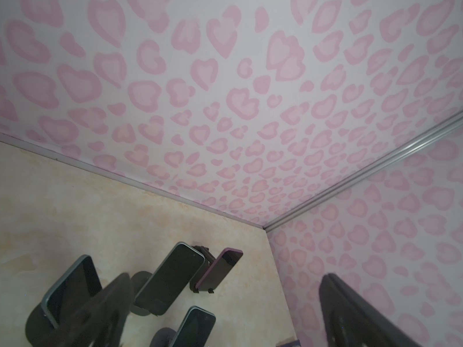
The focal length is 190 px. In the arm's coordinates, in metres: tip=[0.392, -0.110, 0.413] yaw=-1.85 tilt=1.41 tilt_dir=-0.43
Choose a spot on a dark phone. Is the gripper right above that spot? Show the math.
Dark phone: pixel (226, 260)
Spot straight below the gripper: below the picture
Error right in the picture: about 0.273 m
Error up in the picture: about 0.215 m
Picture right, in the arm's axes = (cos(yaw), sin(yaw)) = (cos(-1.85), sin(-1.85)) = (-0.276, -0.961)
Picture up, in the arm's axes = (-sin(yaw), cos(yaw)) = (0.961, -0.276)
Move = error right * picture right + error up * picture up = 0.273 * (-0.276, -0.961) + 0.215 * (0.961, -0.276) = (0.131, -0.322) m
Goal = tip + move = (0.392, -0.110) + (0.131, -0.322) = (0.523, -0.432) m
Length of the move = sqrt(0.131^2 + (-0.322)^2) = 0.348 m
Lined up (within 0.02 m)? 0.348 >= 0.02, so no
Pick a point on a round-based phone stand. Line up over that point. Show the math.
Round-based phone stand: pixel (139, 278)
Spot straight below the gripper: below the picture
Error right in the picture: about 0.112 m
Error up in the picture: about 0.162 m
Picture right, in the arm's axes = (cos(yaw), sin(yaw)) = (cos(-1.85), sin(-1.85)) = (-0.276, -0.961)
Picture up, in the arm's axes = (-sin(yaw), cos(yaw)) = (0.961, -0.276)
Move = error right * picture right + error up * picture up = 0.112 * (-0.276, -0.961) + 0.162 * (0.961, -0.276) = (0.125, -0.152) m
Goal = tip + move = (0.392, -0.110) + (0.125, -0.152) = (0.517, -0.262) m
Length of the move = sqrt(0.125^2 + (-0.152)^2) = 0.197 m
Lined up already (within 0.02 m)? 0.197 >= 0.02, so no
